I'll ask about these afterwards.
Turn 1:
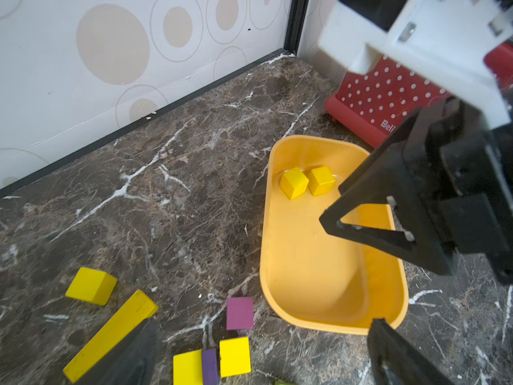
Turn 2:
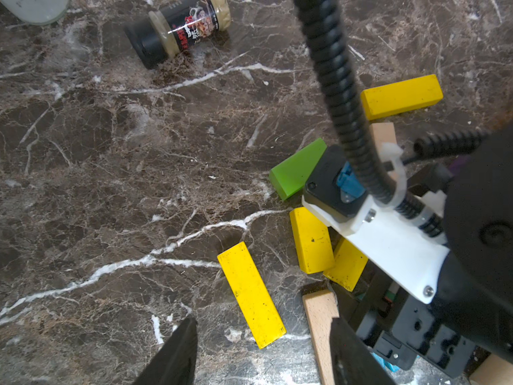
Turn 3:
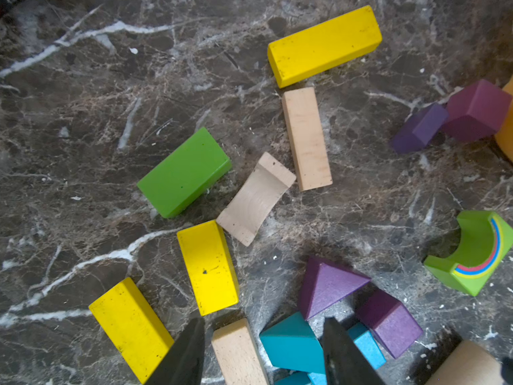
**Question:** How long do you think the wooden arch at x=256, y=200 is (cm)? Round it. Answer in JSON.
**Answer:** {"value_cm": 6}

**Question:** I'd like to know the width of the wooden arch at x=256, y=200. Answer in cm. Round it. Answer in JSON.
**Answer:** {"value_cm": 3}

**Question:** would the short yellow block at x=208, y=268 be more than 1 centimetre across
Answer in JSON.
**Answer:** {"value": true}

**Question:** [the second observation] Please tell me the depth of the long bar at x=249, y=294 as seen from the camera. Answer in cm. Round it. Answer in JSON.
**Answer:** {"value_cm": 21}

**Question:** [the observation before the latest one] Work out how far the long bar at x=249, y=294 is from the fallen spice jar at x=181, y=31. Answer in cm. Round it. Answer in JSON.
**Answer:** {"value_cm": 26}

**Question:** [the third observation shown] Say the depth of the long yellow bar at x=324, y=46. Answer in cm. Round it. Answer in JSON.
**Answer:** {"value_cm": 18}

